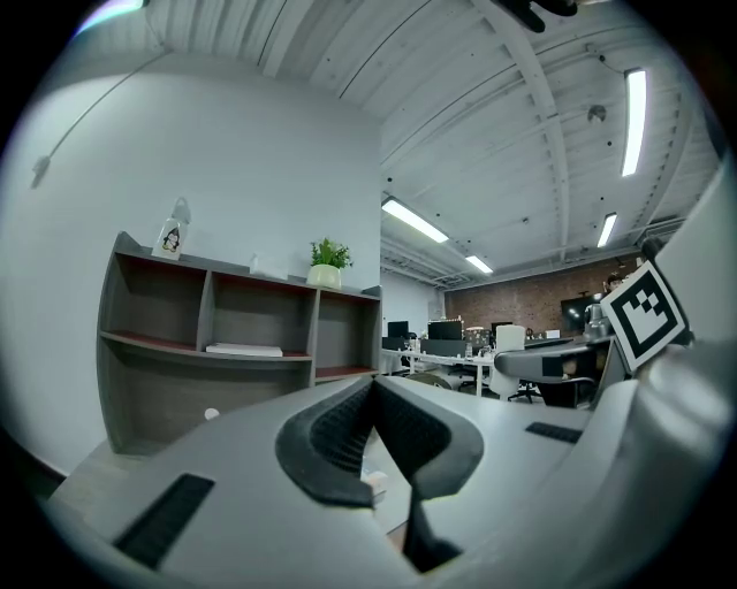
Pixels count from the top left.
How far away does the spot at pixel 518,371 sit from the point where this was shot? Roughly 0.13 metres.
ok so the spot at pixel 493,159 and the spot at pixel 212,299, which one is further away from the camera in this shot The spot at pixel 493,159.
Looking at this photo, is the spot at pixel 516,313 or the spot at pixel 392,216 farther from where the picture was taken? The spot at pixel 516,313.
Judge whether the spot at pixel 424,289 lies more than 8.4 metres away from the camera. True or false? False.
